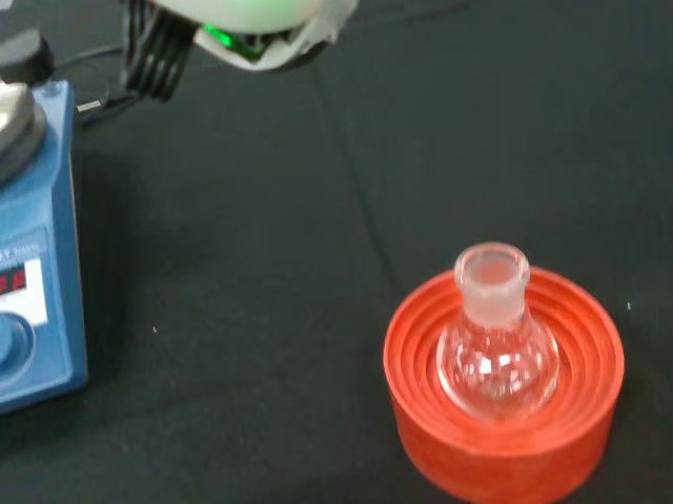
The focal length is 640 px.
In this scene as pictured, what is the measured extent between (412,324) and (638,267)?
14.1cm

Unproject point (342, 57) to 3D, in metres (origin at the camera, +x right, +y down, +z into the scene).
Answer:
(0.002, -0.169, 0.553)

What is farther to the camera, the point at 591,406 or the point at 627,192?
the point at 627,192

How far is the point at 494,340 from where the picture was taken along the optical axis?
247mm

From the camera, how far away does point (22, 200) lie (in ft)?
1.240

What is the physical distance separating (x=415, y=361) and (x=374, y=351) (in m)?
0.057

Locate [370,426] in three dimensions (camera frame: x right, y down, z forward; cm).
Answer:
(1.5, 8.2, 30.3)

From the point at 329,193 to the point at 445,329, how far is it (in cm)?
18.1

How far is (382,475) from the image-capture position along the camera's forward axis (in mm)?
285

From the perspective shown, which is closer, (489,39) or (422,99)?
(422,99)

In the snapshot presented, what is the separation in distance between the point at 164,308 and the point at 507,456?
22.5 centimetres

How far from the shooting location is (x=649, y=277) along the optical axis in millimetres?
336

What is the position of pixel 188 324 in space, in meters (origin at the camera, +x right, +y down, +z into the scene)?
(-0.086, 0.041, 0.368)

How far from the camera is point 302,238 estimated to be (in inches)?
15.84

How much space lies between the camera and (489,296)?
22.8 centimetres

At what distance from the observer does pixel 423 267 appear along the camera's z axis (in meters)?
0.368

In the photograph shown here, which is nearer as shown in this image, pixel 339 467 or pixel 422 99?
pixel 339 467

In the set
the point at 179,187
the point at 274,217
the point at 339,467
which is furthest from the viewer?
the point at 179,187

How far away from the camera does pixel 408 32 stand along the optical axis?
1.845 feet

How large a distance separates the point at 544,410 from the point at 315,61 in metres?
0.389

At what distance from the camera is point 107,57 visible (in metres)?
0.634

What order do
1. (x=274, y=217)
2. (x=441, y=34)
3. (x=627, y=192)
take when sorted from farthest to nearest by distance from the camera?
(x=441, y=34) > (x=274, y=217) > (x=627, y=192)

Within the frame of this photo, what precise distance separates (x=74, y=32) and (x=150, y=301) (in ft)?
1.436
